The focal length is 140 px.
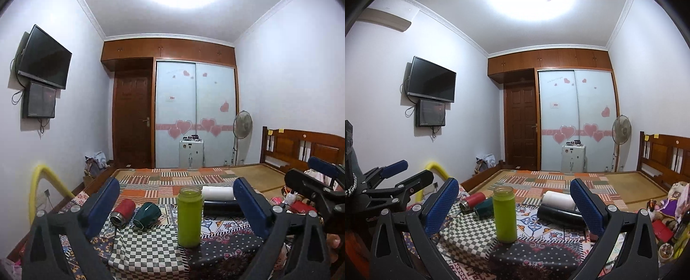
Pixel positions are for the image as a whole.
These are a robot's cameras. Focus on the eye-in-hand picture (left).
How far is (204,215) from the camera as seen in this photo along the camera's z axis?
48.1cm

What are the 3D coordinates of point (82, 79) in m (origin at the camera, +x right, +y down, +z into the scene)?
(-1.286, -0.852, 1.629)

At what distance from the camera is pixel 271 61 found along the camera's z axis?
53.37 inches

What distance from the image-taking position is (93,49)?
1.725m

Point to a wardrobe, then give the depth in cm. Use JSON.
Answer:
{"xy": [195, 113], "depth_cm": 242.2}

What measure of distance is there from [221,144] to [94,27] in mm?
3018

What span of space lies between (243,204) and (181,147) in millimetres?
2016

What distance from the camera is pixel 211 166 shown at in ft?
8.310

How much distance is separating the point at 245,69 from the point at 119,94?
255.6 cm

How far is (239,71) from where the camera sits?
2.252 metres

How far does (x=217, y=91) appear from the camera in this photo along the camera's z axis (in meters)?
2.391

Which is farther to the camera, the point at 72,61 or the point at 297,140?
the point at 72,61

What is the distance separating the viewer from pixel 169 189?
1.124m

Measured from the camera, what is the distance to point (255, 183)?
113.3 centimetres

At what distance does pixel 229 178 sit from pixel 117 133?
2.465 m

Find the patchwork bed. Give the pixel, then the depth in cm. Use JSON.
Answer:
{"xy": [176, 181], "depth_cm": 127.0}

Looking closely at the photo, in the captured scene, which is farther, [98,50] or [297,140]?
[98,50]

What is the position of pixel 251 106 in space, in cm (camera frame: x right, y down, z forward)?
(126.7, -53.2, 201.8)

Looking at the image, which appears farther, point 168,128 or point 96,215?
point 168,128
